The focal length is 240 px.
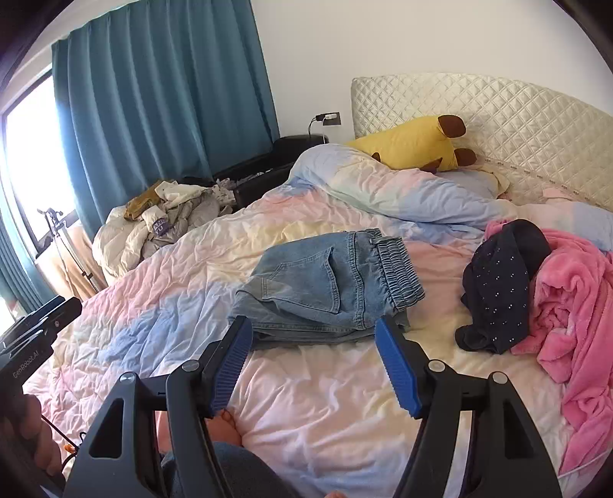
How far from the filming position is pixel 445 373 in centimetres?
6.7

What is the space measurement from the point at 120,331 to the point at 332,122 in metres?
1.528

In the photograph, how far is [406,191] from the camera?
60.8 centimetres

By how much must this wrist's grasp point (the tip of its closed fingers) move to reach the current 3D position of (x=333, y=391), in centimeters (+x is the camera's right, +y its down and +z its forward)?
(3.0, 15.4, 16.1)

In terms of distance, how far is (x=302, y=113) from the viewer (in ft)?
4.942

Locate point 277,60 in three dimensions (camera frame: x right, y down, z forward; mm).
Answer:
(-264, -1521, 1329)

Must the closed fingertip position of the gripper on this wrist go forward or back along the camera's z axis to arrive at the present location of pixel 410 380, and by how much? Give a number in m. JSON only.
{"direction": "back", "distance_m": 0.059}

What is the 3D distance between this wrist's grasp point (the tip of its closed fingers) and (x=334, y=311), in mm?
244

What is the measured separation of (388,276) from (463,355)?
181 mm

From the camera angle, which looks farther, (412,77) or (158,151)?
(158,151)

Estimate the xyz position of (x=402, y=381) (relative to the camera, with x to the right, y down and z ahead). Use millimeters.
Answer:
(35, 49, 77)

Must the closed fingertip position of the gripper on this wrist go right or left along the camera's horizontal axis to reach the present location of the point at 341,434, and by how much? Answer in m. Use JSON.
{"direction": "right", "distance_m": 0.036}

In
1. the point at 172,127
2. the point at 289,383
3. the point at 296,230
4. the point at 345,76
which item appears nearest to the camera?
the point at 289,383

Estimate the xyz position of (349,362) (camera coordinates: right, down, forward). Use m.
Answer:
(0.060, 0.166, 0.336)

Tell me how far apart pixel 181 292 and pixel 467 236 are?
76.1 cm

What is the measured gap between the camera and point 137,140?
3.739 feet

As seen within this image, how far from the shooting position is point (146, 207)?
42.13 inches

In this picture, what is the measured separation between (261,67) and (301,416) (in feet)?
7.185

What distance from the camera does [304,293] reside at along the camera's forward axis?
419mm

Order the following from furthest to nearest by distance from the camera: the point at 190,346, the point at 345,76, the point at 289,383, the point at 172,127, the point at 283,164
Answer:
the point at 283,164 > the point at 172,127 > the point at 345,76 > the point at 190,346 > the point at 289,383

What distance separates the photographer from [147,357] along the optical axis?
15.44 inches

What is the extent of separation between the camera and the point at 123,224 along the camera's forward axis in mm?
1091

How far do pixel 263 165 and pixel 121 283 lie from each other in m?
1.495

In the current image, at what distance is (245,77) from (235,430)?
6.938ft

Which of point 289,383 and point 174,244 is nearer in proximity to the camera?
point 289,383

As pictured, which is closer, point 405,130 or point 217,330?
point 217,330

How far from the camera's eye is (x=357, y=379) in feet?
1.002
